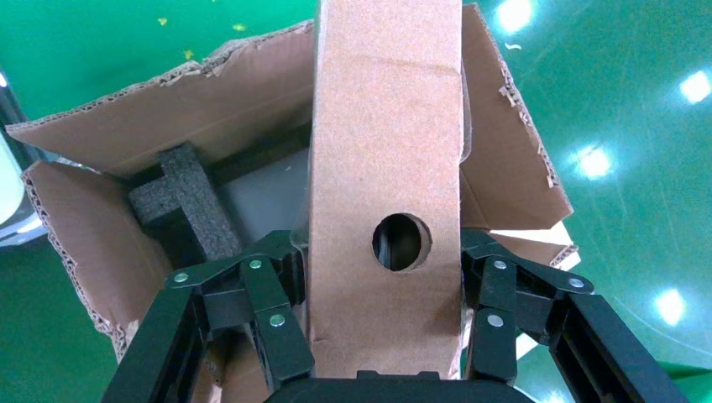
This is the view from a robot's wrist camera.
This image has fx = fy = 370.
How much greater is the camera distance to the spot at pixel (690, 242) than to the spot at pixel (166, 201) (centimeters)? 24.8
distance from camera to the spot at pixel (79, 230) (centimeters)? 31.6
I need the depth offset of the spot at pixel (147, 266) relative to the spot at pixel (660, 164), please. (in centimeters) -27.0
